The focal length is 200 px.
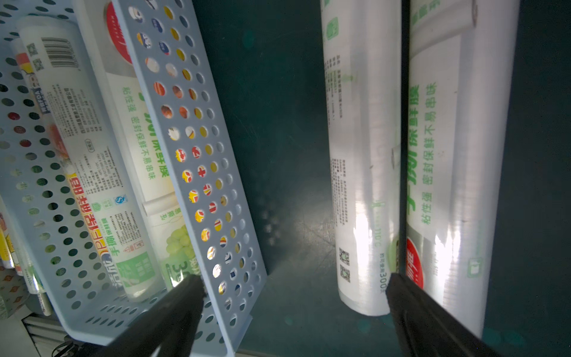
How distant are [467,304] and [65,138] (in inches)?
14.54

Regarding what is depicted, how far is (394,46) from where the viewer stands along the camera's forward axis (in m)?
0.11

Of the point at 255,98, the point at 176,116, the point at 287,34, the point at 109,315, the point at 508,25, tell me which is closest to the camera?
the point at 508,25

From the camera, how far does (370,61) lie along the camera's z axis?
0.11 m

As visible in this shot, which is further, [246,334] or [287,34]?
[246,334]

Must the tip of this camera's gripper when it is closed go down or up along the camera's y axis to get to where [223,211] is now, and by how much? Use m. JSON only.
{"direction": "up", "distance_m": 0.021}

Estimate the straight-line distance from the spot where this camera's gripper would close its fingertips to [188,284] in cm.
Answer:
4.6

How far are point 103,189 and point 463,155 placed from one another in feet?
1.04

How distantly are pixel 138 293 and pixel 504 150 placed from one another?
1.237ft

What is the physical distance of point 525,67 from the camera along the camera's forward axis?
12.9 centimetres

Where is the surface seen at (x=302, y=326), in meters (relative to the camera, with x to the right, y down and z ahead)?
(0.016, 0.164, 0.234)

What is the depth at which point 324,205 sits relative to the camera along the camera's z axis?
0.631ft

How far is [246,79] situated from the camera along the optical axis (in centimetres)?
18.9

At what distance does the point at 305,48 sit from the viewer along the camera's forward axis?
16.8 cm

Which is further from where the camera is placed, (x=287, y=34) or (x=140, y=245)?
(x=140, y=245)

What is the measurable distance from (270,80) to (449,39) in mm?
129

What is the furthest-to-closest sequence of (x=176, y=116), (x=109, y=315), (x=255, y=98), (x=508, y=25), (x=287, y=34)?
(x=109, y=315)
(x=255, y=98)
(x=287, y=34)
(x=176, y=116)
(x=508, y=25)

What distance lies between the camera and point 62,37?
0.20 metres

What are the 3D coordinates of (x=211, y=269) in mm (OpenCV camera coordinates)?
(-58, 64, 148)

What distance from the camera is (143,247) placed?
9.47 inches

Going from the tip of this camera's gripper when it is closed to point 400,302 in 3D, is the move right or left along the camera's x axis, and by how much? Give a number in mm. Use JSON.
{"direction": "right", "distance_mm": 48}

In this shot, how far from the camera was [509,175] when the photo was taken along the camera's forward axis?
14.3 centimetres

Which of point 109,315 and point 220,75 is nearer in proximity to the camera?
point 220,75

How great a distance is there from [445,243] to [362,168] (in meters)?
0.07

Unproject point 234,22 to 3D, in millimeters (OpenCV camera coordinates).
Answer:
(-50, -130, 182)

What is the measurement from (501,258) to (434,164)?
112mm

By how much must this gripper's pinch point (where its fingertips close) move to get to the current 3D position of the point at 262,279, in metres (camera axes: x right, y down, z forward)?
(-0.030, 0.054, 0.121)
